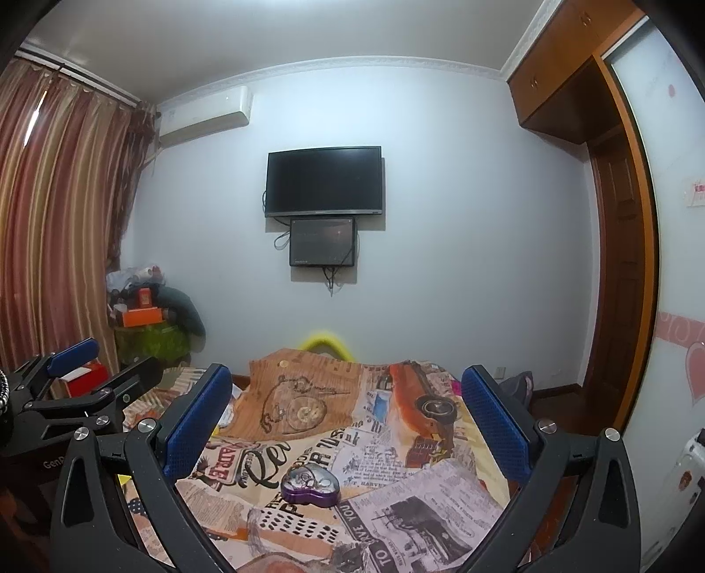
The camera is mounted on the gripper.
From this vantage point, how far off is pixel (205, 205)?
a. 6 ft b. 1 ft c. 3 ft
a
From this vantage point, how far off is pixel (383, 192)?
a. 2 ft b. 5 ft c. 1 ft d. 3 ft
b
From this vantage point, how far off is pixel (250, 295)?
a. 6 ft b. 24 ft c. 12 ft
a
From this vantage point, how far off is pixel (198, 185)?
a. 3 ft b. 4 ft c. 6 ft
c
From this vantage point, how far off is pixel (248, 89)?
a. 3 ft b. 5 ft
b
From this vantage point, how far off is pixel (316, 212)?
5 ft.
